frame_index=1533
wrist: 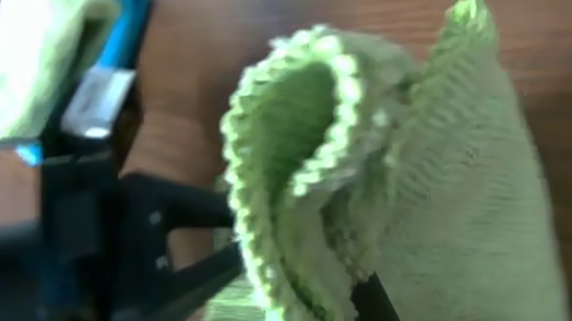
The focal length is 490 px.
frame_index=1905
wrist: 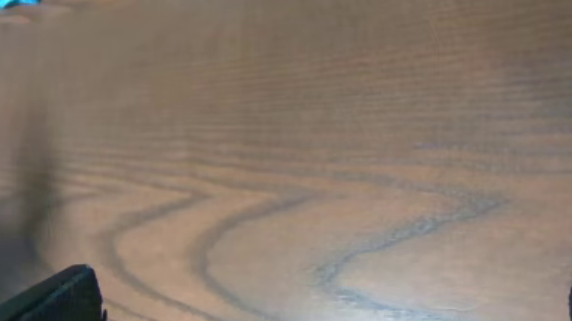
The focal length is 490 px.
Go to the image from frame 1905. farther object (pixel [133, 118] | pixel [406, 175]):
pixel [133, 118]
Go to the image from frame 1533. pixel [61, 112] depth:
24.9 centimetres
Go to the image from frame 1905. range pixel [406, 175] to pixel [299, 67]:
10.5 centimetres
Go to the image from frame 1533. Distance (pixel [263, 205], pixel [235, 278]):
16.8 centimetres
